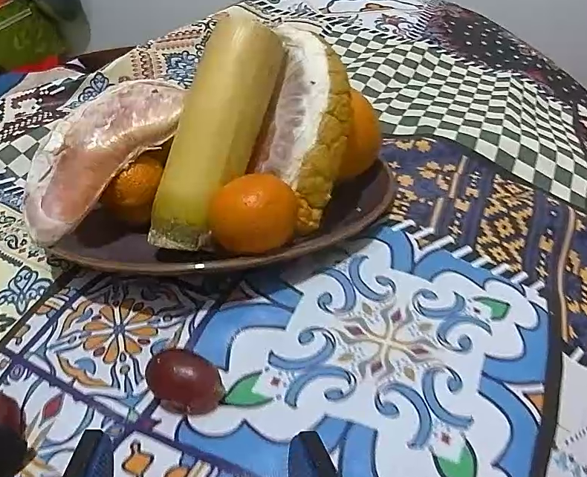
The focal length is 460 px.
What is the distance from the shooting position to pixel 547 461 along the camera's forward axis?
0.421 ft

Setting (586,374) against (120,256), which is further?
(120,256)

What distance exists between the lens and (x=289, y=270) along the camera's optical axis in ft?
0.619

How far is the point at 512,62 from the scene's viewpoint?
0.441 meters

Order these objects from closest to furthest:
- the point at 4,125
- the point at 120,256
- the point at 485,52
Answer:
the point at 120,256 < the point at 4,125 < the point at 485,52

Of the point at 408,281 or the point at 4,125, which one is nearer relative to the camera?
the point at 408,281

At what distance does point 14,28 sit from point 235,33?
1.546 metres

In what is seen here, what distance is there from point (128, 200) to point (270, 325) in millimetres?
93

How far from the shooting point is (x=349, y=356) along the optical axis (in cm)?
15.9

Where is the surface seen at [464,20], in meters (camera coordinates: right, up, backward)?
(0.216, 0.270, -0.491)

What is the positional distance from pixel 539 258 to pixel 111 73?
38.1cm

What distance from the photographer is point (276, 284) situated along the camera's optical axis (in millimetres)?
184

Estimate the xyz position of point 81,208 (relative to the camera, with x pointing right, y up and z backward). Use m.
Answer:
(-0.093, 0.016, -0.190)

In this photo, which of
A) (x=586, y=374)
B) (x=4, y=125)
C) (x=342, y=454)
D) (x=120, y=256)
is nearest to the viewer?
(x=342, y=454)

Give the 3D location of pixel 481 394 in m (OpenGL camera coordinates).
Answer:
(0.067, -0.049, -0.144)

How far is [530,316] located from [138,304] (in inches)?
6.59

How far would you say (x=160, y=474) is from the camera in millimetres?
124

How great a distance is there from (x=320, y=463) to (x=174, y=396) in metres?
0.063

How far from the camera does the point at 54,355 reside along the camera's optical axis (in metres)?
0.163

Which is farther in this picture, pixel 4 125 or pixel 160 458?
pixel 4 125

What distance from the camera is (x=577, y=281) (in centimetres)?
20.4

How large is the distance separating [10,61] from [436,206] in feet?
5.138

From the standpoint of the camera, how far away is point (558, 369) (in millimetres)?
156
